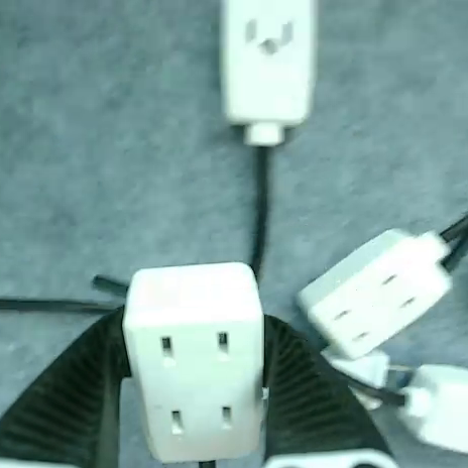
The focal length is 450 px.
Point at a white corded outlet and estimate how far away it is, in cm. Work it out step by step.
Pixel: (193, 322)
Endpoints: (131, 368), (262, 358)
Apparent size = sqrt((262 - 131)^2 + (368 - 358)^2) = 131 px
Real size ≈ 3.1 cm
Depth = focal length * real size / apparent size = 450 * 3.1 / 131 = 10.6 cm
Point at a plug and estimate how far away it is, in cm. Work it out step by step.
Pixel: (379, 289)
Endpoints: (321, 332), (444, 242)
Apparent size = sqrt((444 - 321)^2 + (332 - 242)^2) = 152 px
Real size ≈ 5.8 cm
Depth = focal length * real size / apparent size = 450 * 5.8 / 152 = 17.2 cm
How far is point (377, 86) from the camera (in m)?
0.174
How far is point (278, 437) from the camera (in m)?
0.083
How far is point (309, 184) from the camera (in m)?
0.180
